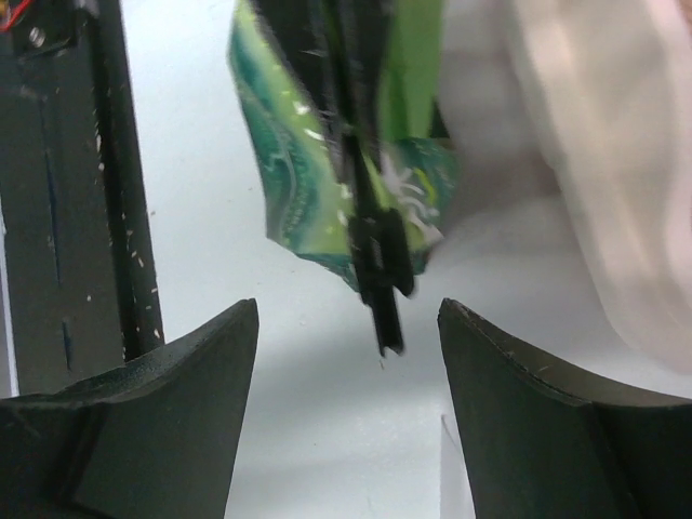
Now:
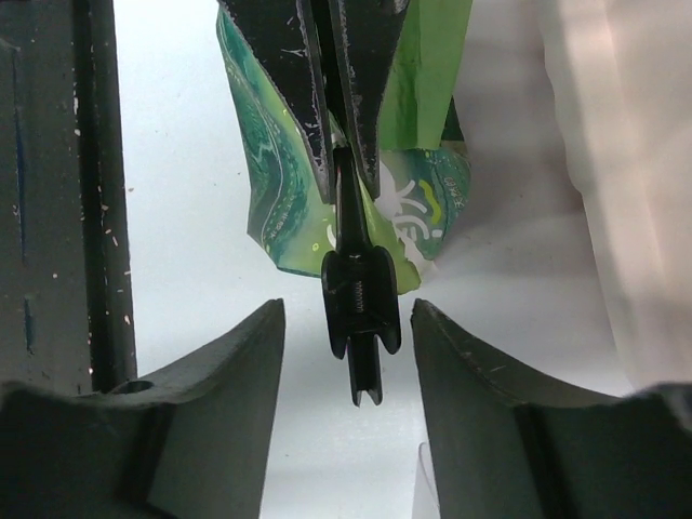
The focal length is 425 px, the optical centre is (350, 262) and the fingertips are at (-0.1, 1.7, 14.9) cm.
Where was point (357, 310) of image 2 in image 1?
[378, 267]
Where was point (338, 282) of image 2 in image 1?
[361, 241]
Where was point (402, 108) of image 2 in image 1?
[394, 106]
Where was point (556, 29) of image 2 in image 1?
[515, 27]
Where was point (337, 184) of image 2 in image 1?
[349, 163]
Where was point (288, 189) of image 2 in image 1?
[300, 189]
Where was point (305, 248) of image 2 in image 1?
[321, 233]
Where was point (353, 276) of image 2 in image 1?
[370, 236]
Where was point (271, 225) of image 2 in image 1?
[288, 221]
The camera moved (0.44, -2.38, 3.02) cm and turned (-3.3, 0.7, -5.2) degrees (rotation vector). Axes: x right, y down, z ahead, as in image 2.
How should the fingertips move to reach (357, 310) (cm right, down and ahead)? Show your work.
Same point in image 1: (378, 267)
Lens distortion: small
With the camera's turn undone = (378, 267) rotated by (3.3, -0.7, 5.2) degrees = (373, 245)
Parallax in y = 245 - 310 = -65 px
Pixels from centre = 245 - 262 = -17 px
Depth = (focal length * move down - pixels from centre * move ahead) / parallax = (425 * (-2.38) - (-17) * 3.02) / (-65) = (-1011.5 - (-51.34)) / (-65) = -960.16 / (-65) = 14.8 cm
Right of the camera = (x - centre x) * depth / focal length = (357 - 350) * 14.8 / 425 = 0.2 cm
Down from the camera = (y - centre y) * depth / focal length = (310 - 262) * 14.8 / 425 = 1.7 cm
From the fingertips = (right, down, depth) - fingertips = (0.2, 1.7, 14.8) - (-0.1, 1.7, 14.9) = (0.3, 0.0, -0.1) cm
Is that point where the fingertips would close? yes
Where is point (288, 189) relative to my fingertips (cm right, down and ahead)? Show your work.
Same point in image 1: (300, 189)
Lens distortion: small
With the camera's turn undone = (300, 189) rotated by (3.3, -0.7, 5.2) degrees = (302, 159)
Parallax in y = 159 - 189 = -30 px
Pixels from centre = 159 - 262 = -103 px
Depth = (focal length * move down - pixels from centre * move ahead) / parallax = (425 * (-2.38) - (-103) * 3.02) / (-30) = (-1011.5 - (-311.06)) / (-30) = -700.44 / (-30) = 23.3 cm
Right of the camera = (x - centre x) * depth / focal length = (288 - 350) * 23.3 / 425 = -3.4 cm
Down from the camera = (y - centre y) * depth / focal length = (189 - 262) * 23.3 / 425 = -4.0 cm
From the fingertips = (right, down, depth) - fingertips = (-3.4, -4.0, 23.3) - (-0.1, 1.7, 14.9) = (-3.3, -5.7, 8.4) cm
Is that point where the fingertips would close? no
